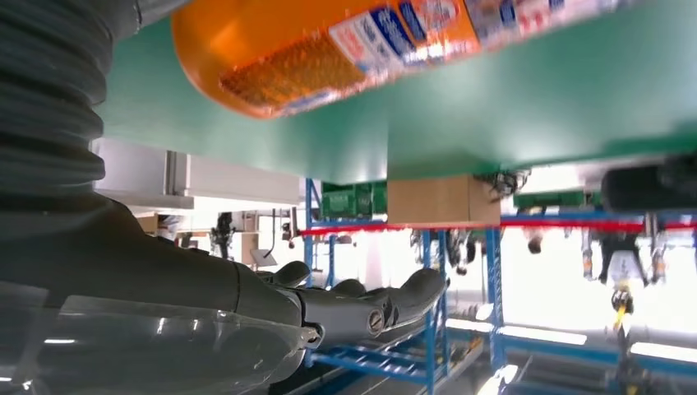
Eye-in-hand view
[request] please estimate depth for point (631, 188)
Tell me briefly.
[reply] 30.4 inches.
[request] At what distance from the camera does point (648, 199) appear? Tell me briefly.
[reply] 29.2 inches or so.
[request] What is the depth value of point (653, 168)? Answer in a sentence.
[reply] I'd say 29.1 inches.
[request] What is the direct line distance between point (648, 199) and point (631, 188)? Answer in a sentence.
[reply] I get 1.6 inches.
